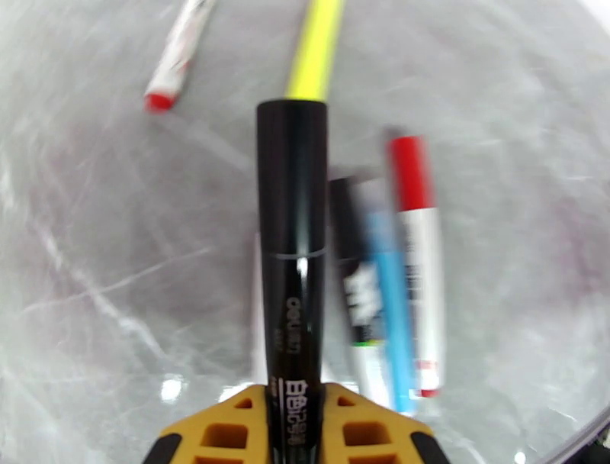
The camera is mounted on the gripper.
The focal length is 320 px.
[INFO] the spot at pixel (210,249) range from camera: 0.151 m.
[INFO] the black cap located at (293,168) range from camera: 0.058 m.
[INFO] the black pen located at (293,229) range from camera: 0.061 m.
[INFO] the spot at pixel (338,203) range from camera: 0.149 m.
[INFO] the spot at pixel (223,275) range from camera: 0.152 m.
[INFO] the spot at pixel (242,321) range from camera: 0.154 m.
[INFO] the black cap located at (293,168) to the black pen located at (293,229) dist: 0.012 m.
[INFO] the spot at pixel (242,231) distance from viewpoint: 0.154 m.
